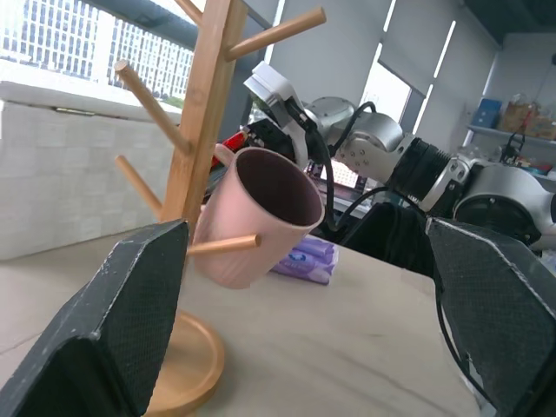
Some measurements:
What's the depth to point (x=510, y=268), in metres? ~0.066 m.
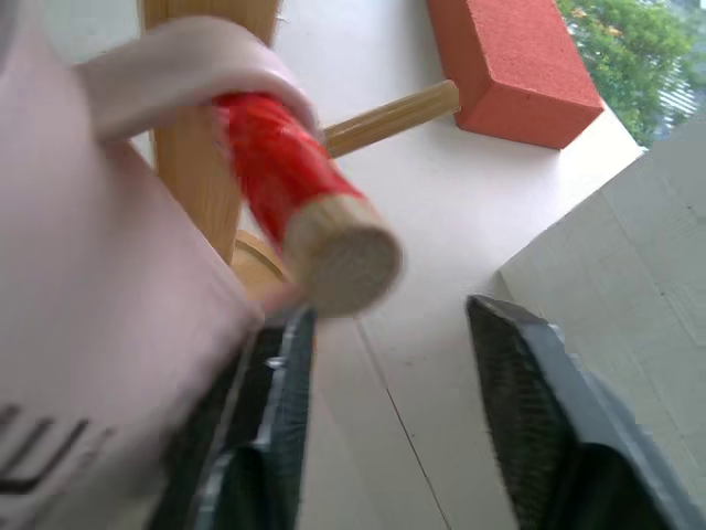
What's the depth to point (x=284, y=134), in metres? ~0.061 m.
